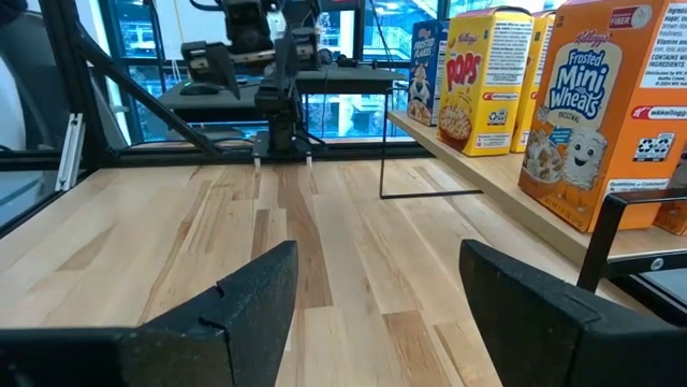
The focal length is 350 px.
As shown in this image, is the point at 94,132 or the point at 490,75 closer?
the point at 490,75

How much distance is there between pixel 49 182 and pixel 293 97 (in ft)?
1.527

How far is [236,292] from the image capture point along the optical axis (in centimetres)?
7.1

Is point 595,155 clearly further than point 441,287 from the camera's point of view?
No

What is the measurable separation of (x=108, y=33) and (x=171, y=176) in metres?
3.378

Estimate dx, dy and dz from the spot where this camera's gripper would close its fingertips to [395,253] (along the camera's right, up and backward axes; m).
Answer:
(0.048, -0.057, -0.334)

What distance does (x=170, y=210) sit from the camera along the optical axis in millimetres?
531

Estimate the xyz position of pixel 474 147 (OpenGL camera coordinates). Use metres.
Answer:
(0.116, 0.042, -0.323)

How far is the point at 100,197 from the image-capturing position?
563mm

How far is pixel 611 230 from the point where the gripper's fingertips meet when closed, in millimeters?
131

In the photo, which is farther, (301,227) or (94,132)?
(94,132)

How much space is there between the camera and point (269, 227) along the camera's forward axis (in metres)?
0.492

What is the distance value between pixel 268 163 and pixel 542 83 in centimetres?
58.6

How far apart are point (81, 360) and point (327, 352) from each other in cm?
28.7

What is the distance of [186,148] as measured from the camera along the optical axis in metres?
0.749

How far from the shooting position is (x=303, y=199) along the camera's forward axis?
582 mm

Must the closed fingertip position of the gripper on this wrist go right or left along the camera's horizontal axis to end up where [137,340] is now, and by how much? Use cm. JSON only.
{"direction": "left", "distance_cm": 3.4}

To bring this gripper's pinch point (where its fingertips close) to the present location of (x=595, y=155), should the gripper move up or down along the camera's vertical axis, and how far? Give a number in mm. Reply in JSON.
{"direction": "up", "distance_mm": 39}

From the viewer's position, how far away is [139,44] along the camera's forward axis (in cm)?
316.6

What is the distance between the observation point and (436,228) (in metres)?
0.502

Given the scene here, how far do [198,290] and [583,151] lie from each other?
0.361 metres

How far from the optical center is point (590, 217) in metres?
0.192

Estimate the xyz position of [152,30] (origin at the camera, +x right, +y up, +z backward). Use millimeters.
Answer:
(-1770, 1463, -3100)

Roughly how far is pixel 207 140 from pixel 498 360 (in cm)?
74.0

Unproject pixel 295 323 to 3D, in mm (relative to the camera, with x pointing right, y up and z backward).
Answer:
(-51, -122, -328)

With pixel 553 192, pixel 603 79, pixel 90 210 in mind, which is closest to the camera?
pixel 603 79

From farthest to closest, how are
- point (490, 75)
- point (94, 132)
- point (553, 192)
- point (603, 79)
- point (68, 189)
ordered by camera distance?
point (94, 132)
point (68, 189)
point (490, 75)
point (553, 192)
point (603, 79)
